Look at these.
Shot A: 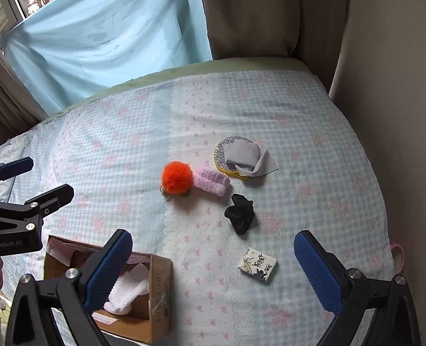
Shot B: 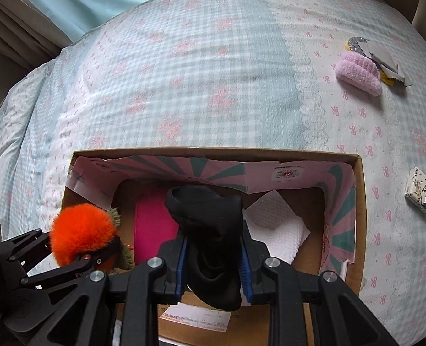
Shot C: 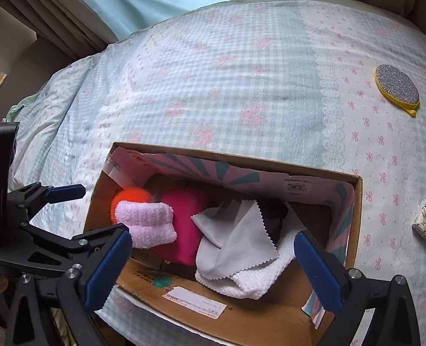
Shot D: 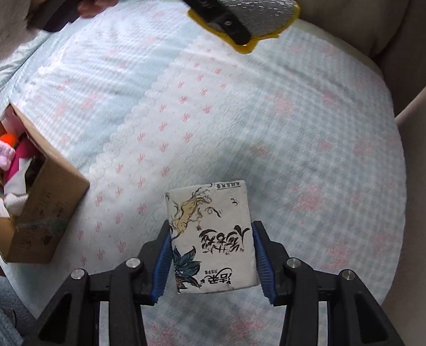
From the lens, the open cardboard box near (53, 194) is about 20 centimetres away.
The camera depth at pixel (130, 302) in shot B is 5 centimetres.
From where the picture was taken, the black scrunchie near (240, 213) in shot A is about 38 centimetres away.
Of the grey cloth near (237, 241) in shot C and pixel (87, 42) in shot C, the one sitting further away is pixel (87, 42) in shot C.
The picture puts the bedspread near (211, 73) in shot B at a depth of 30 centimetres.
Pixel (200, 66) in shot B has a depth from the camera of 31 centimetres.
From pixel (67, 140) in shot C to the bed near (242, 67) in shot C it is 66 centimetres.
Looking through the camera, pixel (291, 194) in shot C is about 21 centimetres away.
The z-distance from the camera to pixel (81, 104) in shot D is 34 centimetres.
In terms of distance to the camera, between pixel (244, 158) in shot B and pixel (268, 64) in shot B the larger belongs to pixel (268, 64) in shot B.
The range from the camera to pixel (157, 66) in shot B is 34 centimetres.
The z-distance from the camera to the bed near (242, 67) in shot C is 36 centimetres.
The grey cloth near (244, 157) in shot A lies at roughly 45 centimetres from the camera.
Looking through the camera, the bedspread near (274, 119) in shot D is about 30 centimetres away.
